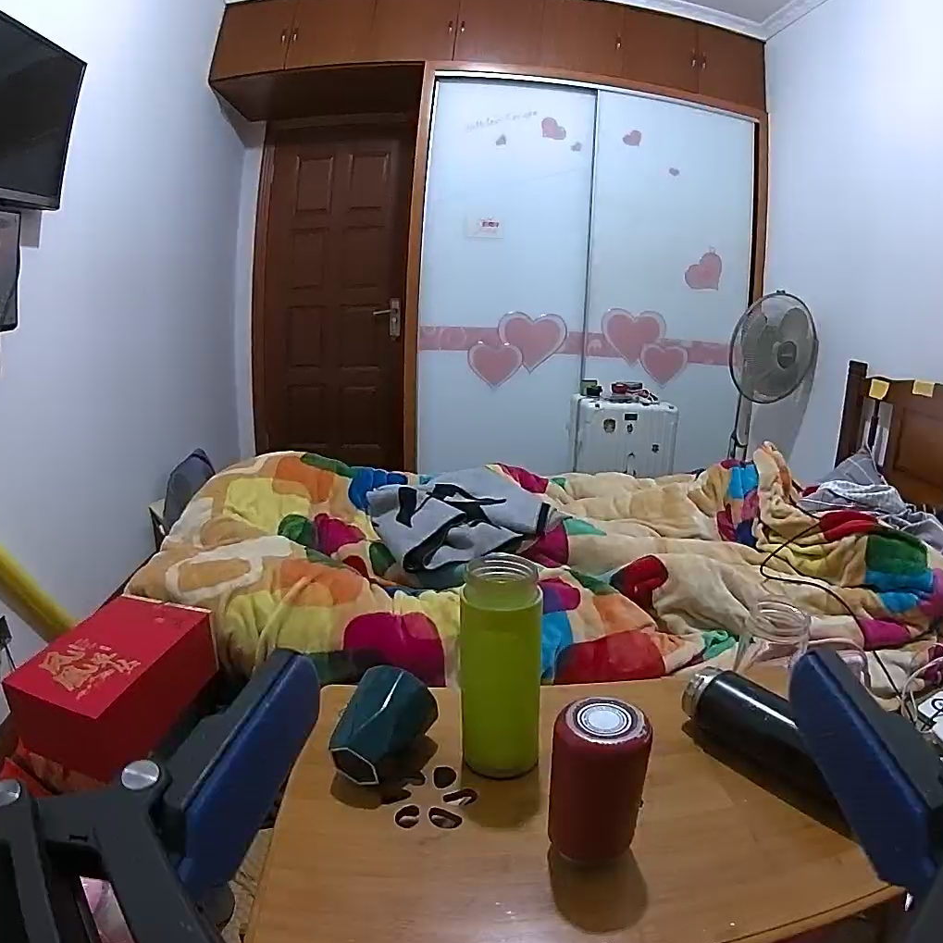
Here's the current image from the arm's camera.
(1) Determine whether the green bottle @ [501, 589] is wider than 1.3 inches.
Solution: Yes
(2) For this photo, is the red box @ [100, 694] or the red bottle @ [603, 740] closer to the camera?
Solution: It looks like the red bottle is nearer.
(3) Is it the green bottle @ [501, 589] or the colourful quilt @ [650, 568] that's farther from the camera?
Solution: That's the colourful quilt.
